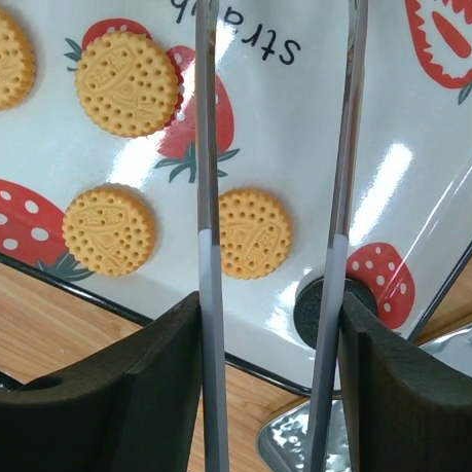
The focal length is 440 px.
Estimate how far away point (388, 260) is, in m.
0.24
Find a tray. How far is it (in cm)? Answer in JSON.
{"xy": [471, 97], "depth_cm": 21.1}
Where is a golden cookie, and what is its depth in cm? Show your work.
Location: (125, 72)
Endpoints: (126, 32), (126, 136)
Size in the image = 136 - 32 = 104 px
Actual size ≈ 4.7 cm
Depth = focal length * actual size / size in the image = 440 * 4.7 / 104 = 19.9 cm
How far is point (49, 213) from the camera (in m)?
0.24
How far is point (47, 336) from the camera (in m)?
0.27
